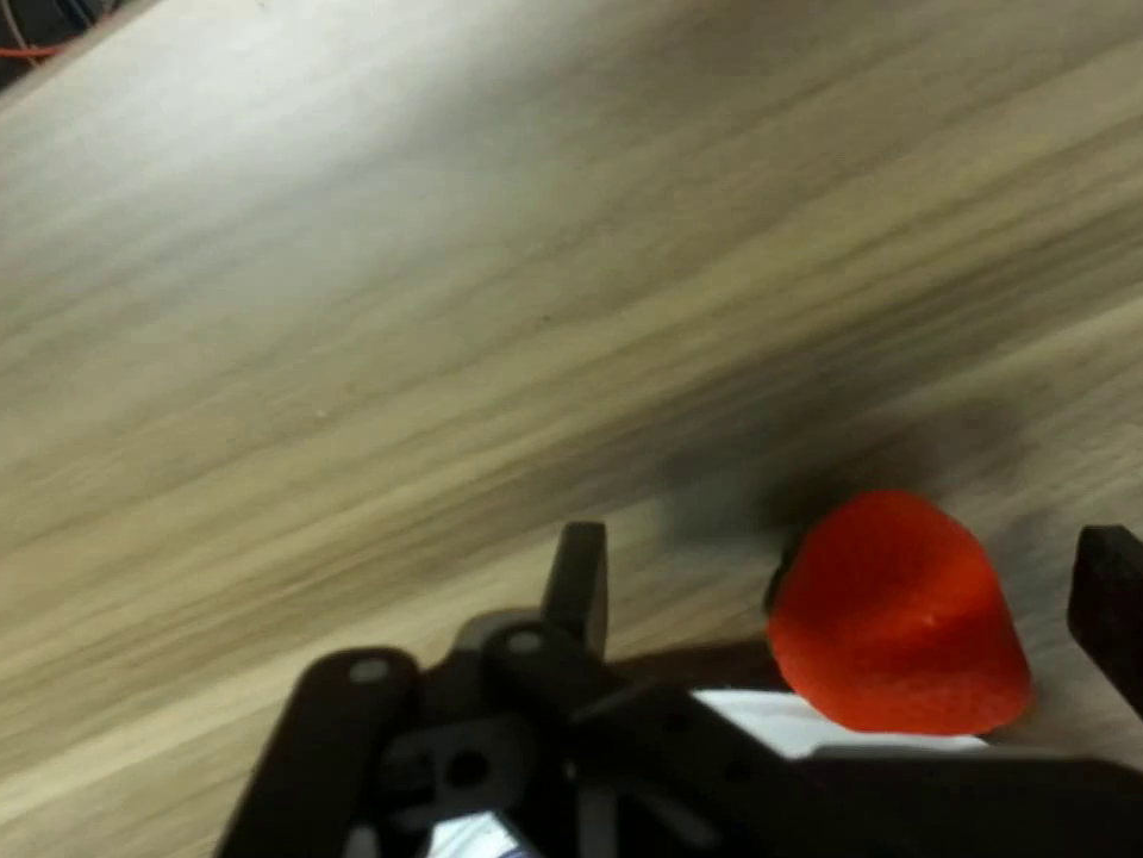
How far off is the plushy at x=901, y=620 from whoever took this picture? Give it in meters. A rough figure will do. 0.15
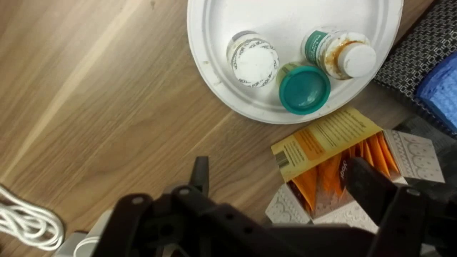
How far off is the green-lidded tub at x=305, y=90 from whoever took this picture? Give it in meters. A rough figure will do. 0.27
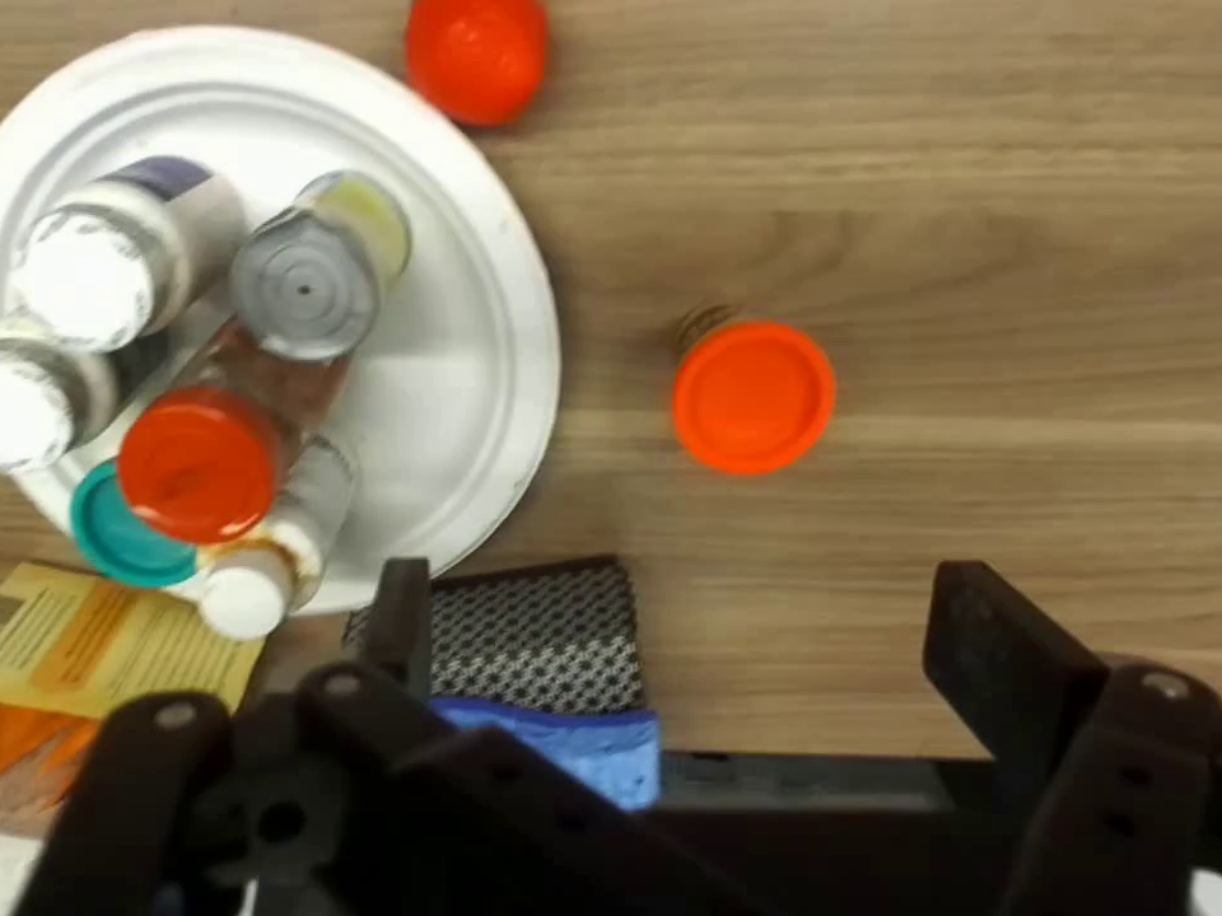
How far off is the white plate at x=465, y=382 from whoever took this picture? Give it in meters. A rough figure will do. 0.35
